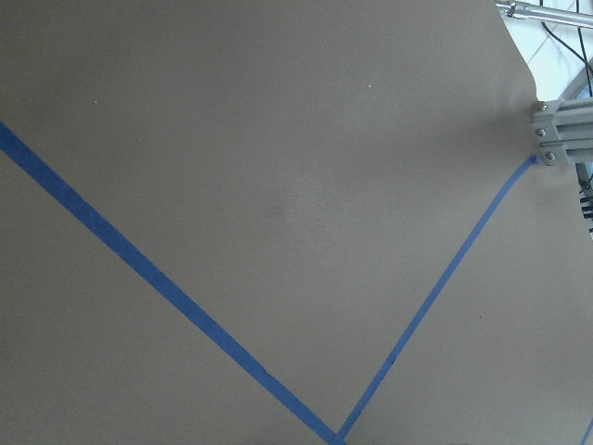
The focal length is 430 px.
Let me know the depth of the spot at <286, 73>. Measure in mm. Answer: 307 mm
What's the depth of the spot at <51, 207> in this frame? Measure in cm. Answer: 23.8 cm
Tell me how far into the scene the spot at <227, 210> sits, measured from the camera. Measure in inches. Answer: 11.5 in
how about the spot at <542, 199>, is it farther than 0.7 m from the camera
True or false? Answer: False
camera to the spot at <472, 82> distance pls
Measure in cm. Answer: 40.9 cm
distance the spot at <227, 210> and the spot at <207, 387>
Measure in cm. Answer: 12.2 cm
